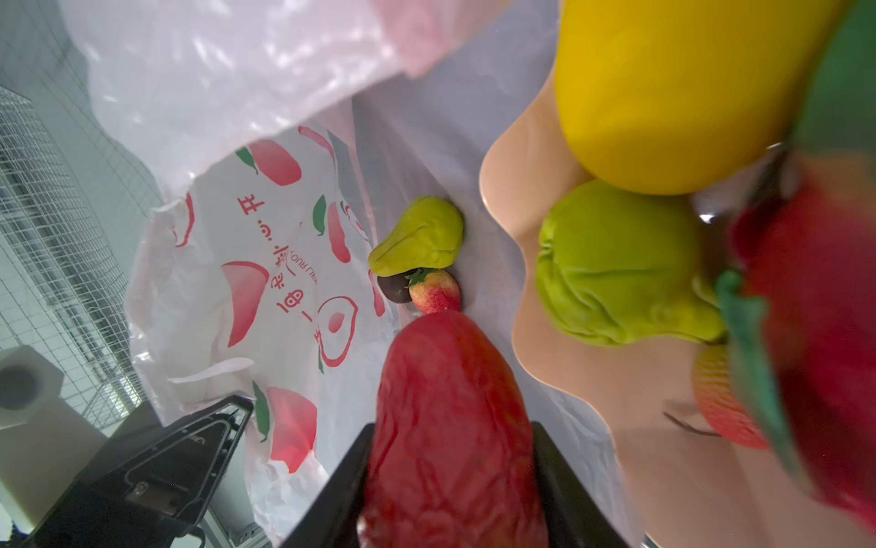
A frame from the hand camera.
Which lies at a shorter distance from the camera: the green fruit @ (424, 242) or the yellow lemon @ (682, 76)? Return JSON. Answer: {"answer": "yellow lemon"}
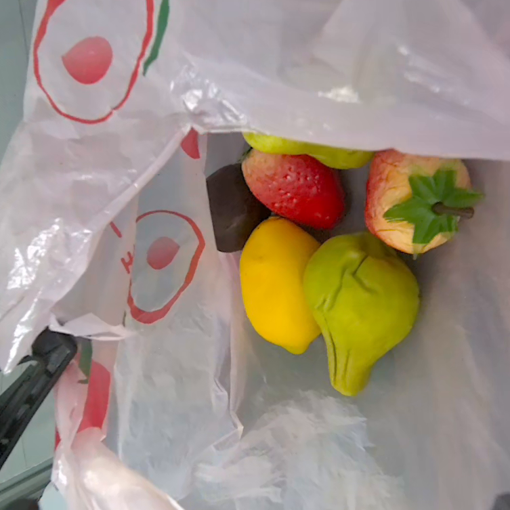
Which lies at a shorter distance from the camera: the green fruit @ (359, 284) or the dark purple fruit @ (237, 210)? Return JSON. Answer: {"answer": "green fruit"}
